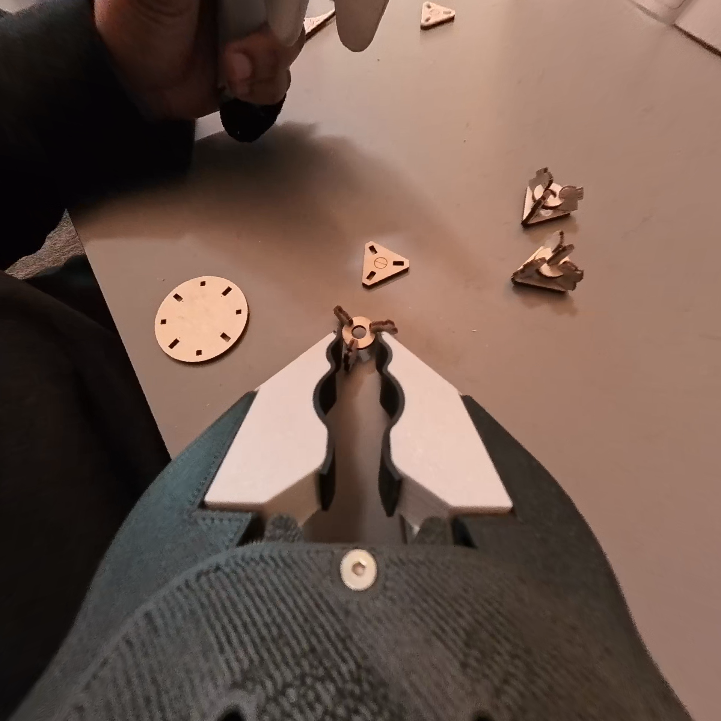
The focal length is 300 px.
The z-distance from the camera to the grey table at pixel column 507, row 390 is 152 millimeters.
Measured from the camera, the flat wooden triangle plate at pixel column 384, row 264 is 176 millimeters away.
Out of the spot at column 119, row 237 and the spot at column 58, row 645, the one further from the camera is the spot at column 119, row 237.
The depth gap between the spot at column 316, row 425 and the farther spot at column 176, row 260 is 105 millimeters.
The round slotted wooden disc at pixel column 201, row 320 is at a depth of 171 millimeters.
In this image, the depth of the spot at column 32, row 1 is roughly 282 millimeters.
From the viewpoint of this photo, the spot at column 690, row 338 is 154 millimeters away.
